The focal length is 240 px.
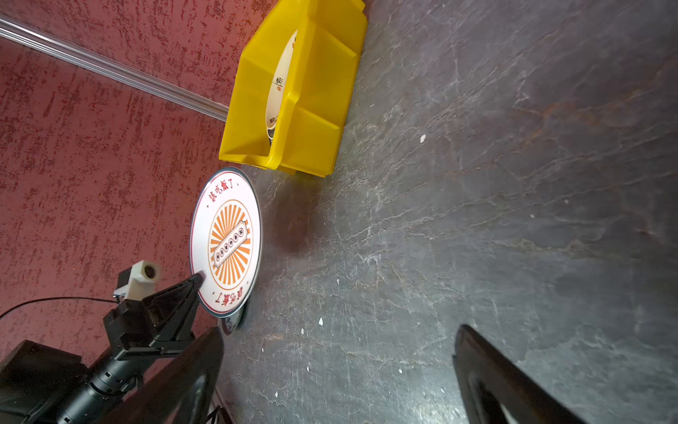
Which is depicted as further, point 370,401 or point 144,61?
point 144,61

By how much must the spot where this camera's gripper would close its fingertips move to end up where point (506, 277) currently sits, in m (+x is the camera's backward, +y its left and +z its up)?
(-0.067, -0.117, 0.005)

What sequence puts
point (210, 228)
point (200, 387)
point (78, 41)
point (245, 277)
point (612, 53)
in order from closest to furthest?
point (200, 387)
point (612, 53)
point (245, 277)
point (210, 228)
point (78, 41)

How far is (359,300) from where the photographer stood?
26.4cm

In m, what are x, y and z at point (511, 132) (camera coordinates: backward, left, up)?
(-0.173, -0.129, 0.050)

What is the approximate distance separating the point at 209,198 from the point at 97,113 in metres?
0.55

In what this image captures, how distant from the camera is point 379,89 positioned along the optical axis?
29.6 cm

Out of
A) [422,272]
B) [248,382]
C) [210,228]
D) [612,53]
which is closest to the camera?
[612,53]

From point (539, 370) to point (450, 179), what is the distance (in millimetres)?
131

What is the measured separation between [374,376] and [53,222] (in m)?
0.77

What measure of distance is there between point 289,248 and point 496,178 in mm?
322

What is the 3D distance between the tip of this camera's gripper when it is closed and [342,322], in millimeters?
201

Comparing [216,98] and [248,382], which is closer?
[248,382]

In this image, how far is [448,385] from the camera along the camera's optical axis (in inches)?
7.00

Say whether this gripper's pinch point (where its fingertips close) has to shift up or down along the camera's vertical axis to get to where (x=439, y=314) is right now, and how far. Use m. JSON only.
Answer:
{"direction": "down", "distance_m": 0.031}

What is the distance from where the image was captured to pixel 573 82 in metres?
0.15

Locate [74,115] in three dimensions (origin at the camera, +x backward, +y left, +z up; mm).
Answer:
(-591, 648, 212)

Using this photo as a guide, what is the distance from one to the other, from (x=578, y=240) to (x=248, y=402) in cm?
53.2

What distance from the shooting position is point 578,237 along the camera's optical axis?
13.7cm

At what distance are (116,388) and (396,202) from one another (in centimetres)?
39.7

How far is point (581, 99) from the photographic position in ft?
0.48

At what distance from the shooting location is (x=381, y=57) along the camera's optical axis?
0.30 metres

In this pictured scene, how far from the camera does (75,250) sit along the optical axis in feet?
1.86

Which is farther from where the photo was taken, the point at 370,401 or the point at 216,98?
the point at 216,98

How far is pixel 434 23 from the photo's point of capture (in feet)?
0.81

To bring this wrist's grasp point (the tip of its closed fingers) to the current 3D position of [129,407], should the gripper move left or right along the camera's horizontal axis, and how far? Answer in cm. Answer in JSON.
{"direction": "left", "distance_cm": 5.3}

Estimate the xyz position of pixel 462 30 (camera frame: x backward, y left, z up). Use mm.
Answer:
(-219, -118, 151)
